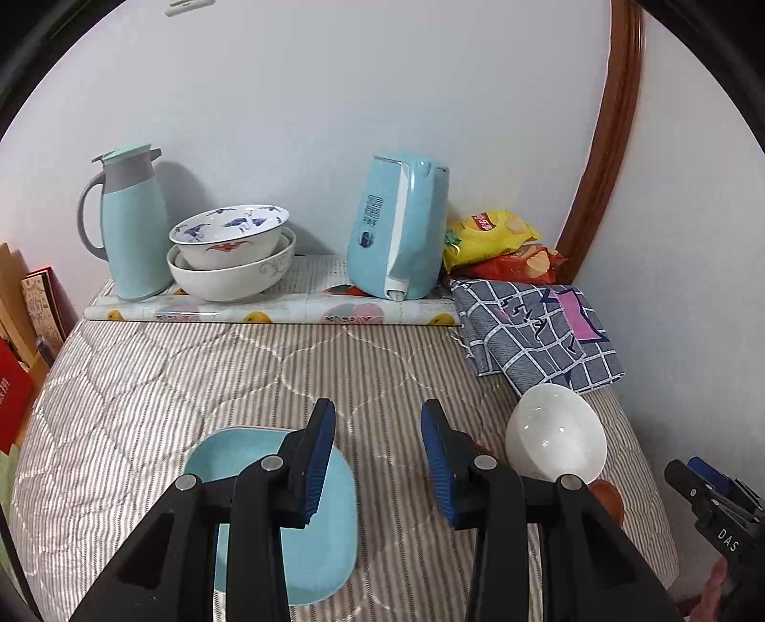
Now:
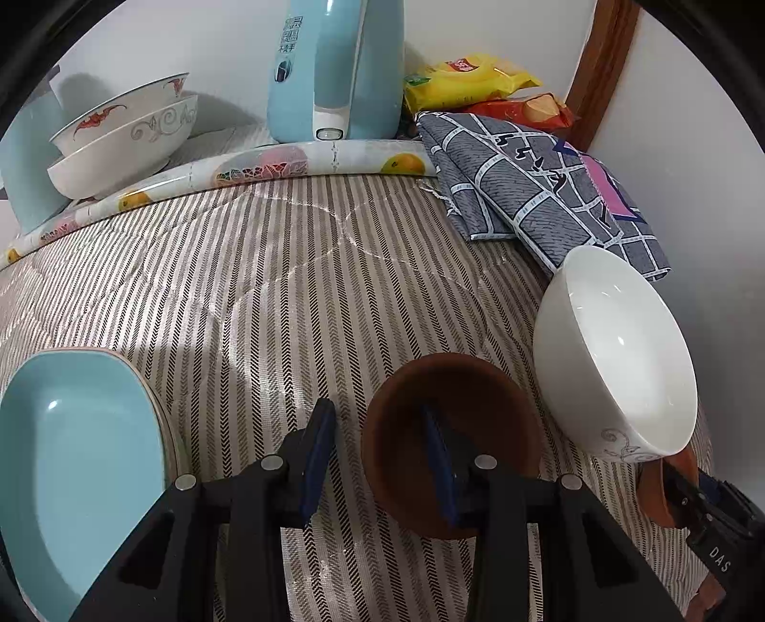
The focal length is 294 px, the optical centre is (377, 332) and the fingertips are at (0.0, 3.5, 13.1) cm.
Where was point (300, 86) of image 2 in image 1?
[379, 256]
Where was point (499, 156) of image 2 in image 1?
[499, 326]
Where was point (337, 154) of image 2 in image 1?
[403, 314]
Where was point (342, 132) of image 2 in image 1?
[403, 293]
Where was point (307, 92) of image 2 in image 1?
[383, 262]
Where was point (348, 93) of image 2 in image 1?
[412, 272]
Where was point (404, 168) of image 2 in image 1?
[442, 322]
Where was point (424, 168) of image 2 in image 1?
[454, 321]
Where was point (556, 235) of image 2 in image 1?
[524, 378]
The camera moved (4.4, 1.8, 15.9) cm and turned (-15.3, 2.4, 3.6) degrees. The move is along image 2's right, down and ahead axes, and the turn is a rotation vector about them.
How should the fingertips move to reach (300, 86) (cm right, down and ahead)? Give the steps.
Same point in image 1: (379, 256)
Lens distortion: too large to triangulate
Estimated depth ≈ 18.4 cm
Right of the camera ≈ -6.8 cm
Down from the camera ≈ -21.6 cm
Offset = (right, down, depth) − fingertips = (-6.8, -21.6, 18.4) − (0.0, 3.5, 13.1) = (-6.8, -25.1, 5.3) cm
Would closing now pinch that exact spot? no
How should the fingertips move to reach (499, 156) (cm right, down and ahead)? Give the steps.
Same point in image 1: (499, 326)
Lens distortion: too large to triangulate
Estimated depth ≈ 16.5 cm
Right of the camera ≈ 8.5 cm
Down from the camera ≈ -12.3 cm
Offset = (right, down, depth) − fingertips = (8.5, -12.3, 16.5) − (0.0, 3.5, 13.1) = (8.5, -15.8, 3.4) cm
Would closing now pinch that exact spot? no
